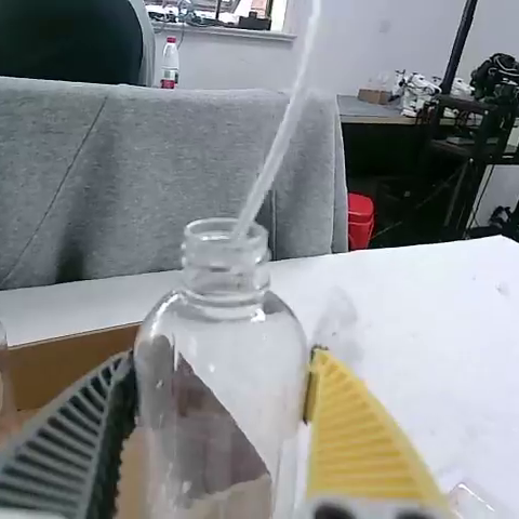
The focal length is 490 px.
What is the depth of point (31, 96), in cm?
44.7
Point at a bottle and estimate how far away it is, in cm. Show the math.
Position in the image: (222, 354)
Opposite edges: (135, 368), (306, 368)
Size in the image = 306 - 135 = 171 px
Physical size ~ 4.1 cm
Distance from the camera = focal length * physical size / size in the image = 490 * 4.1 / 171 = 11.7 cm
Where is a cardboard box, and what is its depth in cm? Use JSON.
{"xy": [44, 367], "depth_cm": 34.8}
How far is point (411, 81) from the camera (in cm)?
274.1
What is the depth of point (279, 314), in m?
0.116
